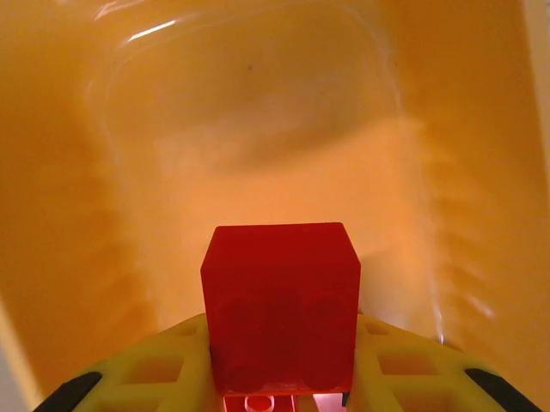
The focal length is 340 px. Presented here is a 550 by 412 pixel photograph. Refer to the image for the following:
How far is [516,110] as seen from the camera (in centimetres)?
9.4

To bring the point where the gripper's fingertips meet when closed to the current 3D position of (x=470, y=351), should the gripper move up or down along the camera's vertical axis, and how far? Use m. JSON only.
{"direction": "down", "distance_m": 0.028}

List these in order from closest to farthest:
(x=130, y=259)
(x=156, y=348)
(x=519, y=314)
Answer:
(x=156, y=348)
(x=519, y=314)
(x=130, y=259)

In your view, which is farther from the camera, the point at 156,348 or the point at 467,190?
the point at 467,190

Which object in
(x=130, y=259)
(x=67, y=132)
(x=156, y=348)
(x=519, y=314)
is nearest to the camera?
(x=156, y=348)

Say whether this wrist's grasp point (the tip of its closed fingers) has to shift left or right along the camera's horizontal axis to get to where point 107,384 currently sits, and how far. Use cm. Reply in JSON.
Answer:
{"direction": "left", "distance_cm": 3.1}

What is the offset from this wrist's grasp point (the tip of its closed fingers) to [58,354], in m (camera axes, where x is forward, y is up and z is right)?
(0.017, -0.014, -0.074)

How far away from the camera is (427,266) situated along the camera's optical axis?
155 mm

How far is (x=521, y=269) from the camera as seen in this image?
10.4 cm

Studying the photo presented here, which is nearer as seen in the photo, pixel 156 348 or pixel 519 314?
pixel 156 348

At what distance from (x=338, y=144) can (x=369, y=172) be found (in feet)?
0.06

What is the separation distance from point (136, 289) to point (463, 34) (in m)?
0.16

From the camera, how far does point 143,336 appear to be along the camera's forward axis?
15.3 cm

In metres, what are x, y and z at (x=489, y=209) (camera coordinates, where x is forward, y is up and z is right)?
(0.113, -0.001, 0.072)

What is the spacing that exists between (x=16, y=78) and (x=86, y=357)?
99mm

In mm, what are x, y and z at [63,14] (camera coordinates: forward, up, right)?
(116, 67, -75)

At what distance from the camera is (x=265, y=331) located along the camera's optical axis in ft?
0.22

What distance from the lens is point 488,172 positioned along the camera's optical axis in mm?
110

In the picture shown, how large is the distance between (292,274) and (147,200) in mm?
109

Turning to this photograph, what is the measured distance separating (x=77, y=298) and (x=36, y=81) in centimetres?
7.9

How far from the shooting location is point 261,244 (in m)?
0.07

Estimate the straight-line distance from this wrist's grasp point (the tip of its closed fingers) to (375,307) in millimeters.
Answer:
83

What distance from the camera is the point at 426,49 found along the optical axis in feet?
0.41

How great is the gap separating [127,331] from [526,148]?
161 mm

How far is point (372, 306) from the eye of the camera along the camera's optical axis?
16.1 centimetres

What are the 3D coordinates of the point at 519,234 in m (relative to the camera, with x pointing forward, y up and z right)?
(0.102, -0.009, 0.074)

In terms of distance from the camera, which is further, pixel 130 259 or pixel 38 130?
pixel 130 259
